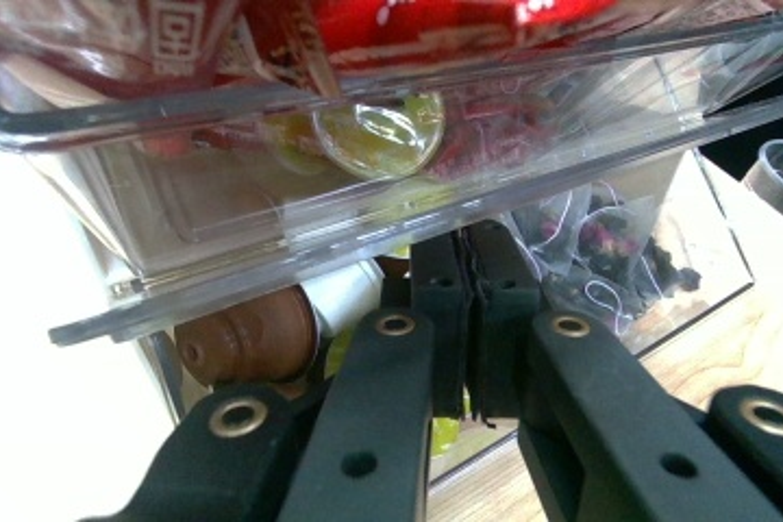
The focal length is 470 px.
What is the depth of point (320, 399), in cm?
6.7
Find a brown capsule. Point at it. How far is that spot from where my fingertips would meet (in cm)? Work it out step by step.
Where the fingertips would meet: pixel (445, 240), depth ~ 10.8 cm
Brown capsule: pixel (249, 342), depth ~ 16.1 cm
Ahead = object depth - fingertip depth = 16.1 - 10.8 = 5.3 cm
Right of the fingertips ~ -6.5 cm
Down from the fingertips ~ 3.2 cm
Straight-line distance = sqrt(ahead**2 + right**2 + down**2) = sqrt(5.3**2 + (-6.5)**2 + 3.2**2) = 9.0 cm
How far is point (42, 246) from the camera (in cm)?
26.6
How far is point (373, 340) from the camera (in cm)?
7.4
